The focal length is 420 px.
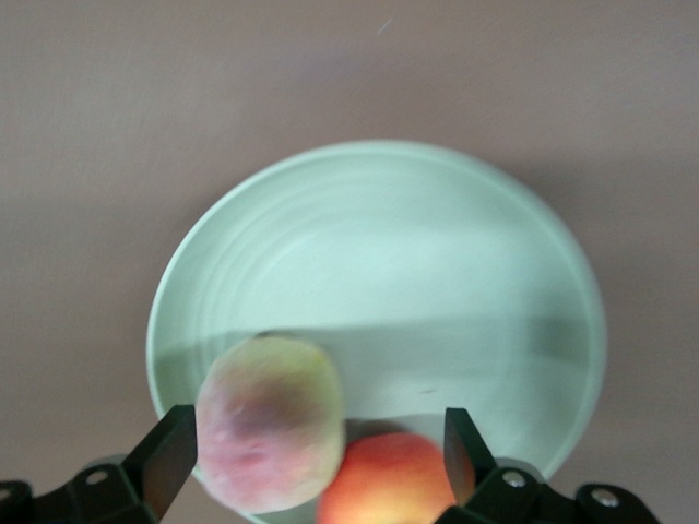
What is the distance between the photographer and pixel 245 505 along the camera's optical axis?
187 millimetres

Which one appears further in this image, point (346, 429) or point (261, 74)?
point (346, 429)

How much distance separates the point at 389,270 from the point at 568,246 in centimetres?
8.9

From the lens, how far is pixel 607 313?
237 mm

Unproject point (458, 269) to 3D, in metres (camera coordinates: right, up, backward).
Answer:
(0.056, -0.003, -0.225)

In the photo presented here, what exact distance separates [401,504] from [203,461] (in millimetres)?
91

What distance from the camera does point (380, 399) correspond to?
24.4 centimetres

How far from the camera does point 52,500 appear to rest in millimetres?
103

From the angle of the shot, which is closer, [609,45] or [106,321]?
[609,45]

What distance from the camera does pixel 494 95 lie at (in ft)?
0.678

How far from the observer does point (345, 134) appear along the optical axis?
8.31 inches

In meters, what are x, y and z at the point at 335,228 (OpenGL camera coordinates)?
(-0.008, 0.018, -0.219)

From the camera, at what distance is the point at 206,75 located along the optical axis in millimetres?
204

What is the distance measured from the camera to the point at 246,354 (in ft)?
0.671

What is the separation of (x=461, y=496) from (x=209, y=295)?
0.153m

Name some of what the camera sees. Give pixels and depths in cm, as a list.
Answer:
- red-yellow fruit [387, 478]: 19.9 cm

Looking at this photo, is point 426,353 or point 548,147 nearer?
point 548,147
